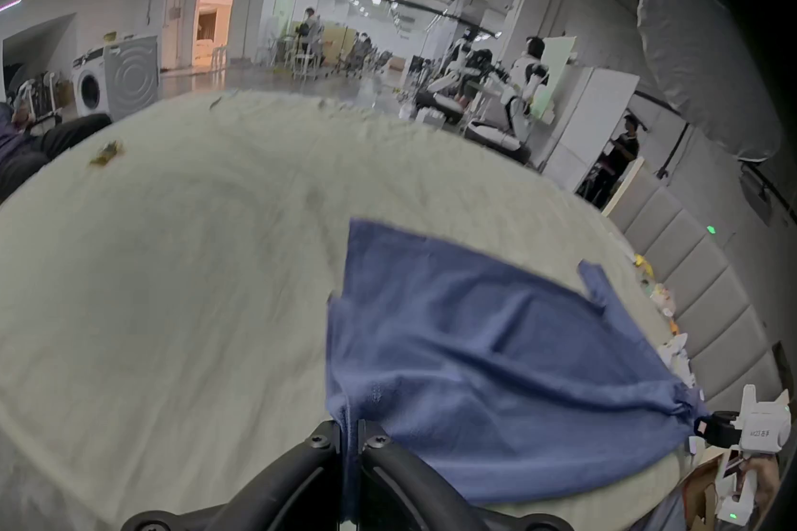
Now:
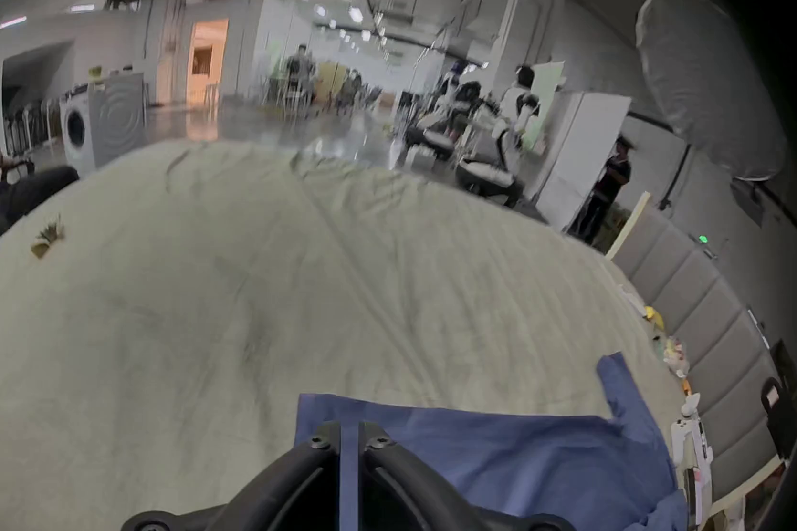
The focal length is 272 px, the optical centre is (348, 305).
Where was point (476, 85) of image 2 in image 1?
[487, 53]
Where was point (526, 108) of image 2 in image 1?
[534, 77]
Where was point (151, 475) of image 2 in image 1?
[234, 268]
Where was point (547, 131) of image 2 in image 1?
[556, 102]
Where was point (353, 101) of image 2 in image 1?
[363, 64]
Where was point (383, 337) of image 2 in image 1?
[404, 206]
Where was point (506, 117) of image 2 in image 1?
[515, 84]
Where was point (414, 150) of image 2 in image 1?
[424, 112]
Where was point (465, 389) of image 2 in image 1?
[465, 244]
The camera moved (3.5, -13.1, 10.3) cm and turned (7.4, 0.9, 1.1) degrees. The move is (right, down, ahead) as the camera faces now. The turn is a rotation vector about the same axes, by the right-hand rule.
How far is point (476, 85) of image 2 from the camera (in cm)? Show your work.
Same point in image 1: (487, 53)
Lens distortion: too large to triangulate
Estimated depth ≈ 262.1 cm
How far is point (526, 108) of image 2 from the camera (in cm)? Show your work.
Same point in image 1: (534, 77)
Lens distortion: too large to triangulate
Estimated depth ≈ 169.2 cm
